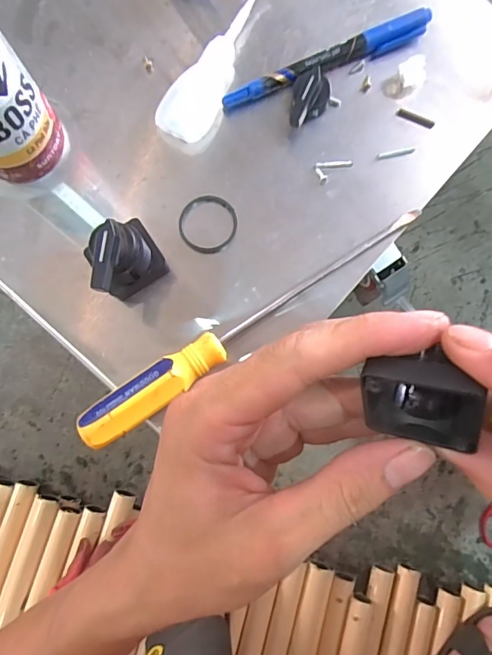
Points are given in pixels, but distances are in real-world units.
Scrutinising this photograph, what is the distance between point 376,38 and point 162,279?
0.198 m

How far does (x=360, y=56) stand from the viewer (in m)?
0.278

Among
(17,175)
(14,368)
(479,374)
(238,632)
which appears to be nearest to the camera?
(479,374)

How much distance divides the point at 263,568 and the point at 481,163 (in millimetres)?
711

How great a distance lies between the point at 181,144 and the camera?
10.75 inches

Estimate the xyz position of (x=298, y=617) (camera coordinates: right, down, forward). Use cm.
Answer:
(6.3, 34.3, 52.7)

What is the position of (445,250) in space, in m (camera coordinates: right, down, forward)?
(0.289, -0.111, 0.646)

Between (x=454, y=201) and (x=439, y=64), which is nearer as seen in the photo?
(x=439, y=64)

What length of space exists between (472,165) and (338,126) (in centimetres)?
49.7

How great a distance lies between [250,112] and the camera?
0.277m

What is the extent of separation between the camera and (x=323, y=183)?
0.888ft

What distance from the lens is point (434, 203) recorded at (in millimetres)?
656

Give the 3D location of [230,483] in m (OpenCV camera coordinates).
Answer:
(-0.006, 0.055, 0.156)

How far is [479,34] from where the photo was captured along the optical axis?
0.283m

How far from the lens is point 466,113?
0.280 m

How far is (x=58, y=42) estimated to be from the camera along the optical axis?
0.287m

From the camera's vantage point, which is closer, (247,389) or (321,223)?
(247,389)

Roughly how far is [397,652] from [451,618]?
0.079 meters

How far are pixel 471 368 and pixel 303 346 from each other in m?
0.048

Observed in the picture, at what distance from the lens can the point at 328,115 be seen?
280mm

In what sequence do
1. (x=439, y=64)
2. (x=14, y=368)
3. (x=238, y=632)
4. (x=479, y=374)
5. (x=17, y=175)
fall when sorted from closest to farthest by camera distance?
(x=479, y=374) < (x=17, y=175) < (x=439, y=64) < (x=238, y=632) < (x=14, y=368)

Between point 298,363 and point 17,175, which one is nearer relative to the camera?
point 298,363

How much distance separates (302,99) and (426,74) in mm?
84
